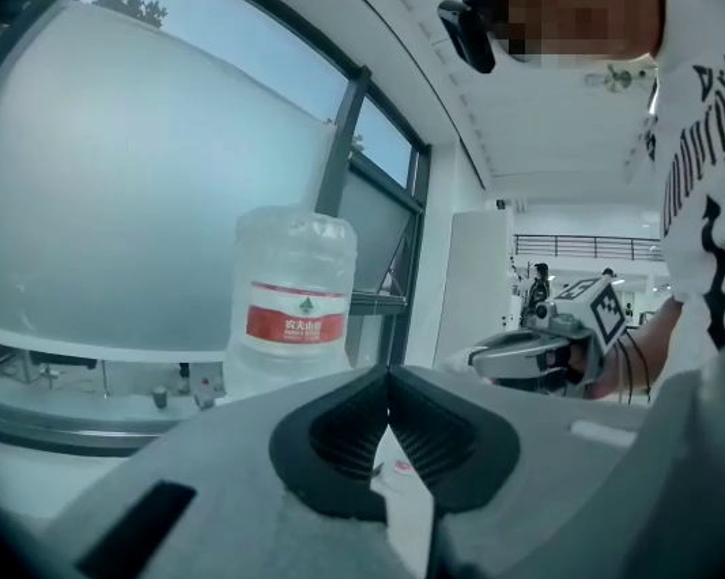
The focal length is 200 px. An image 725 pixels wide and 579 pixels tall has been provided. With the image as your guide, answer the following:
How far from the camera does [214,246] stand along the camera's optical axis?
27.64 inches

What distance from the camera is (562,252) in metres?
5.20

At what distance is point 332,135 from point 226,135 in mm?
557

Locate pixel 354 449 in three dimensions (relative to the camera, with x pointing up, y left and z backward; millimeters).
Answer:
(-68, 5, -78)

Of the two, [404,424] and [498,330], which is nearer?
[404,424]

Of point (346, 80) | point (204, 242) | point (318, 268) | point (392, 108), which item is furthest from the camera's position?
point (392, 108)

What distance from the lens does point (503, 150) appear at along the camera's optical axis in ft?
5.44

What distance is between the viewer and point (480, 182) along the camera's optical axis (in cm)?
215.3

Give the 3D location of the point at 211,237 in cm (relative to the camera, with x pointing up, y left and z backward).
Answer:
(18.5, 58.1, -68.8)

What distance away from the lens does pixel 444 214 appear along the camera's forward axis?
4.847ft

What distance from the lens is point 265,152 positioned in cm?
74.6

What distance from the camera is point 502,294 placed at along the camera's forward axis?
1160 mm

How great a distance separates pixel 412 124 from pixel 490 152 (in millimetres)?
1133

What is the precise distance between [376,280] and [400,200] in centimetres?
63.0

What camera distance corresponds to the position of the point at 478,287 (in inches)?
50.28

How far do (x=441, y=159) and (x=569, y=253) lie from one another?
737.5 centimetres

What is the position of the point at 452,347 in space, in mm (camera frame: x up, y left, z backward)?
(-427, -632, -1372)

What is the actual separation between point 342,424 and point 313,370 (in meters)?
0.35

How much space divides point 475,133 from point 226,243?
92.28 inches

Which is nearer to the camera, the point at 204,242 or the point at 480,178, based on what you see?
the point at 204,242

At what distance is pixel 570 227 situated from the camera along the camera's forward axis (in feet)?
16.11

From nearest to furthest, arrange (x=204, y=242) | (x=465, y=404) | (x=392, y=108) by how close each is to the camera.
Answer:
1. (x=465, y=404)
2. (x=204, y=242)
3. (x=392, y=108)
